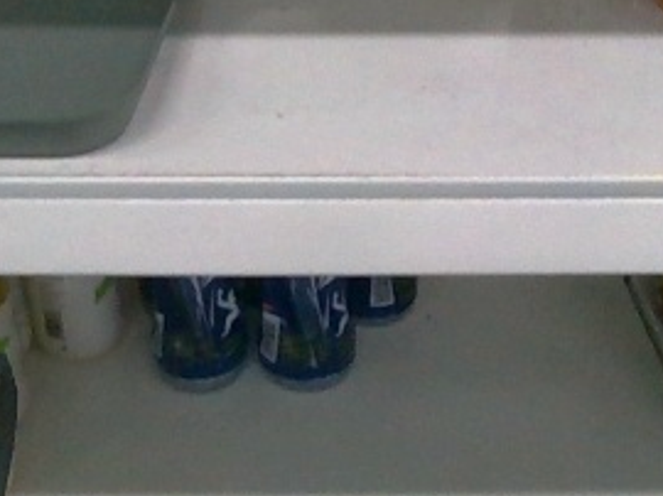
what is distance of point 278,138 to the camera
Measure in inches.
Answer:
It's 15.1 inches away.
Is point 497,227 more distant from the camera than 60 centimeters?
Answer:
No.
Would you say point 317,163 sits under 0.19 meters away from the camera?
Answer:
No.
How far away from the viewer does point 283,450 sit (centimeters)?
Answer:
About 65.3 centimeters.
